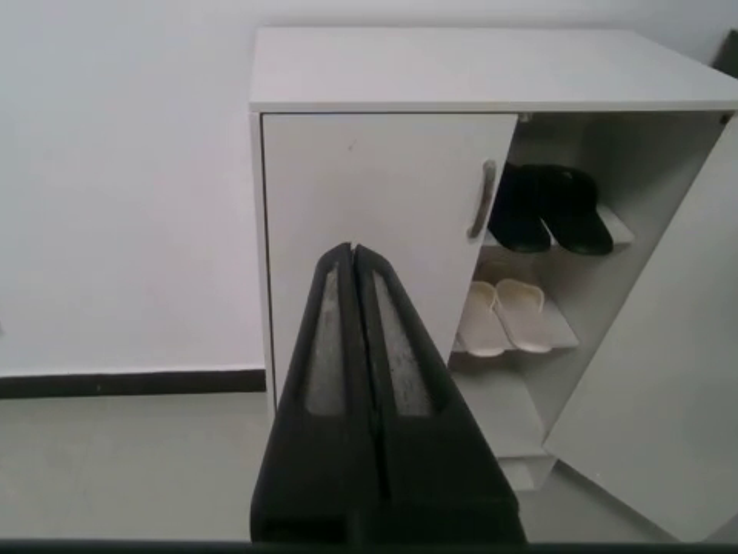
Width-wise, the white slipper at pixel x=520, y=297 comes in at 8.1 centimeters.
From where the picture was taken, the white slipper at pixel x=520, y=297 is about 96.1 centimeters away.
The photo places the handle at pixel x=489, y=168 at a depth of 57.0 centimeters.
